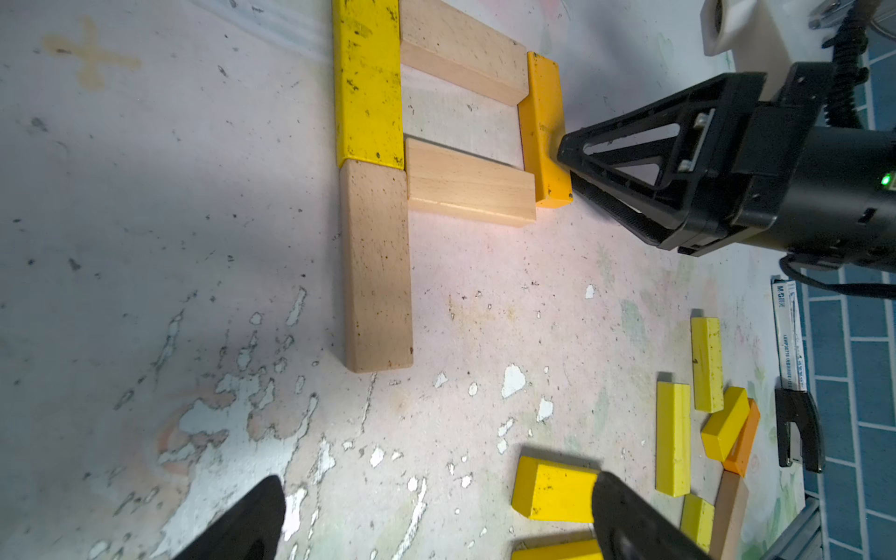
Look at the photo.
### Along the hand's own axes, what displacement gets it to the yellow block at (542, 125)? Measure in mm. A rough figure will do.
68 millimetres to the right / 91 millimetres up / 166 millimetres forward

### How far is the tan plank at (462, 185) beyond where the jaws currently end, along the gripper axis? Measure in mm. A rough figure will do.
about 113 millimetres

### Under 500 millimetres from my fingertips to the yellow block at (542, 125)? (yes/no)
yes

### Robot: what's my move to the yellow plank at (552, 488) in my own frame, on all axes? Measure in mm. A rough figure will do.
69 millimetres to the right / 93 millimetres down / 59 millimetres forward

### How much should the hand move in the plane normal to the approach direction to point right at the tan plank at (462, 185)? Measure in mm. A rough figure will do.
13 millimetres to the right / 63 millimetres up

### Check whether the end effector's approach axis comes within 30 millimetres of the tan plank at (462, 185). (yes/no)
no

